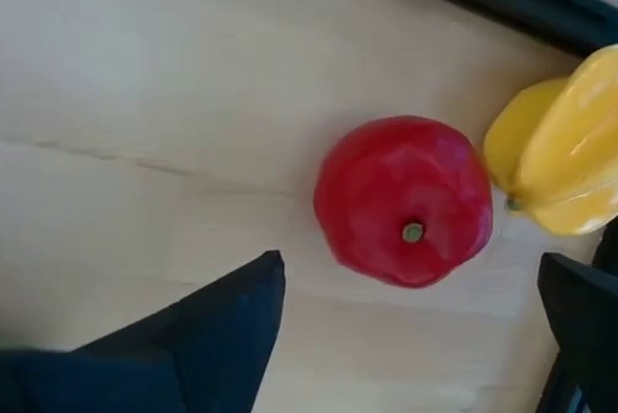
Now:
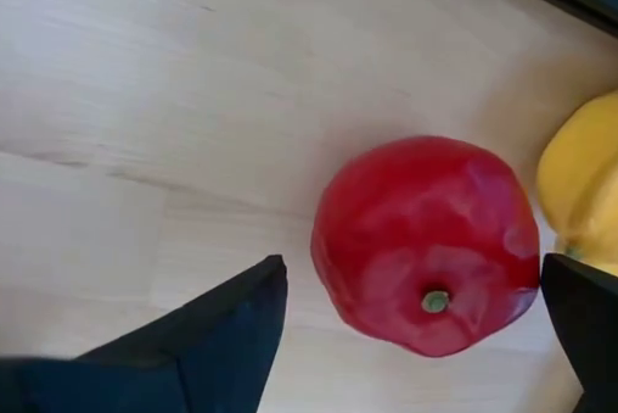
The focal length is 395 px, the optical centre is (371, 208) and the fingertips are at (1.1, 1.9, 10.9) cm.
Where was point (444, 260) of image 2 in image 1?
[417, 198]
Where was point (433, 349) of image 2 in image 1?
[413, 276]
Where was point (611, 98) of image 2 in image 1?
[539, 85]
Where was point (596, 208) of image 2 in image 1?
[524, 162]
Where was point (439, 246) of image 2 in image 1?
[413, 187]
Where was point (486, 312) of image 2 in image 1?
[453, 240]
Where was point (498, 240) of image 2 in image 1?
[457, 181]
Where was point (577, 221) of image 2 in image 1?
[514, 177]
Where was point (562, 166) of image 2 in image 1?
[502, 139]
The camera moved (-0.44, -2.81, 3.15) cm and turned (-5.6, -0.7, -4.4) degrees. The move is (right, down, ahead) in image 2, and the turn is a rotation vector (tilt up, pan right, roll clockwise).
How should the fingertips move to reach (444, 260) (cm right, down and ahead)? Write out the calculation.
Same point in image 1: (417, 198)
Lens distortion: small
With the camera's turn undone = (417, 198) rotated by (5.6, 0.7, 4.4) degrees = (424, 163)
Disparity in y = 163 - 260 = -97 px
Pixels from centre = 163 - 208 = -45 px
Depth = (focal length · move down - pixels from centre · move ahead) / disparity = (395 · (-2.81) - (-45) · 3.15) / (-97) = (-1109.95 - (-141.75)) / (-97) = -968.2 / (-97) = 10.0 cm
Right of the camera = (x - centre x) · depth / focal length = (444 - 371) · 10.0 / 395 = 1.8 cm
Down from the camera = (y - centre y) · depth / focal length = (260 - 208) · 10.0 / 395 = 1.3 cm
From the fingertips = (right, down, depth) - fingertips = (1.8, 1.3, 10.0) - (1.1, 1.9, 10.9) = (0.7, -0.6, -0.9) cm
Is that point where the fingertips would close? yes
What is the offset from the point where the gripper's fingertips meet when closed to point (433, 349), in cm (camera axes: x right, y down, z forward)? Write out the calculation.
Same point in image 1: (413, 276)
Lens distortion: small
With the camera's turn undone = (413, 276) rotated by (5.6, 0.7, 4.4) degrees = (414, 240)
Disparity in y = 240 - 349 = -109 px
Pixels from centre = 240 - 208 = 32 px
Depth = (focal length · move down - pixels from centre · move ahead) / disparity = (395 · (-2.81) - 32 · 3.15) / (-109) = (-1109.95 - 100.8) / (-109) = -1210.75 / (-109) = 11.1 cm
Right of the camera = (x - centre x) · depth / focal length = (433 - 371) · 11.1 / 395 = 1.7 cm
Down from the camera = (y - centre y) · depth / focal length = (349 - 208) · 11.1 / 395 = 4.0 cm
From the fingertips = (right, down, depth) - fingertips = (1.7, 4.0, 11.1) - (1.1, 1.9, 10.9) = (0.6, 2.1, 0.2) cm
Is that point where the fingertips would close? no
